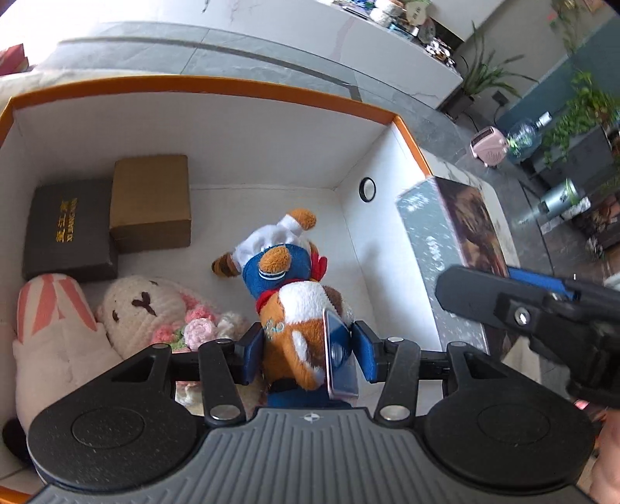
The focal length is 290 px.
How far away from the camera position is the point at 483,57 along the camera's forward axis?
126.5cm

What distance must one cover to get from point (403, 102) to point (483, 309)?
161.0cm

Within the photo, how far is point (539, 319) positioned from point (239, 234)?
0.199 metres

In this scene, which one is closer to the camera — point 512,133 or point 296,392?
point 296,392

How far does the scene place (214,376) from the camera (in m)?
0.076

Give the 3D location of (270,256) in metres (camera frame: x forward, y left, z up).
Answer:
(0.145, 0.021, 0.002)

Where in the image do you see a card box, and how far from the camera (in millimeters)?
(446, 248), 108 millimeters

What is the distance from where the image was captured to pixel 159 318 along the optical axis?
0.127 metres

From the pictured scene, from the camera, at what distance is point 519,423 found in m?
0.046

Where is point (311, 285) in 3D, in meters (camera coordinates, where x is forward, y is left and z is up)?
(0.141, 0.000, -0.012)

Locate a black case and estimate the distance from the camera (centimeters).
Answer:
(68, 229), 13.2 centimeters

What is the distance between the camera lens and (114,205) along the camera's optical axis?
0.143 metres

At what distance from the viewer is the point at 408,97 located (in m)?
1.439

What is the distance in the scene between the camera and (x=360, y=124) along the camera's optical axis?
20.4 centimetres

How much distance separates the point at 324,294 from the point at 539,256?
200.3 cm

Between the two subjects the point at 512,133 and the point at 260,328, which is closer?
the point at 260,328

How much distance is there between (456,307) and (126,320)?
0.152 m

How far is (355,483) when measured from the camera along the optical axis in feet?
0.131

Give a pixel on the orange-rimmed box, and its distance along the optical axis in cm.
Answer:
(217,87), 14.3 cm

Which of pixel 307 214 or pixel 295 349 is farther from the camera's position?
pixel 307 214

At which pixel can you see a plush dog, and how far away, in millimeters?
(298, 306), 130 millimeters
